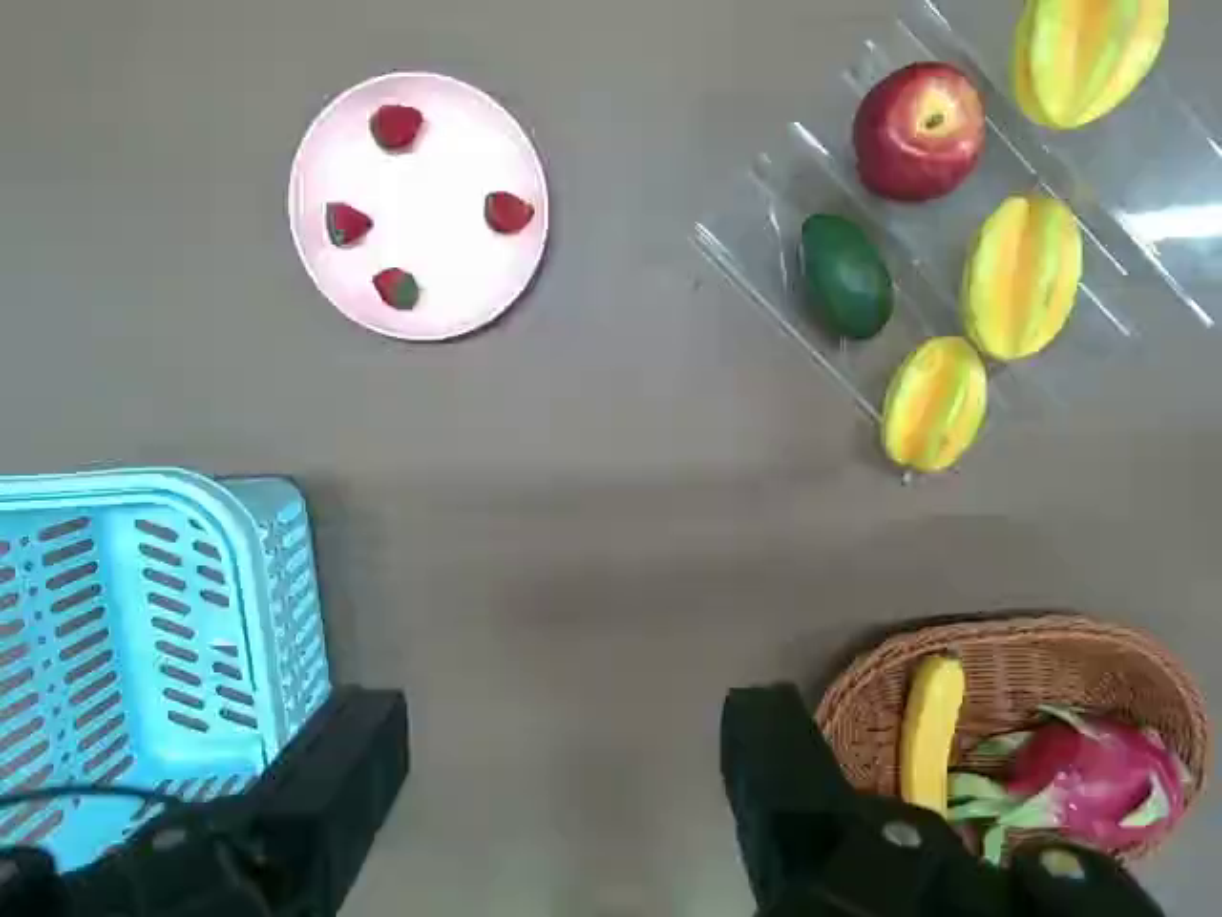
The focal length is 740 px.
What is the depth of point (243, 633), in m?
0.455
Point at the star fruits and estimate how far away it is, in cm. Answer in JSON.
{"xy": [932, 402], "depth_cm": 54.0}
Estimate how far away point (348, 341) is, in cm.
60.4
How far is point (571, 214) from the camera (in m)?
0.592
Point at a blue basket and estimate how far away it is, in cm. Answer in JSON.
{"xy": [136, 631], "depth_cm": 63.0}
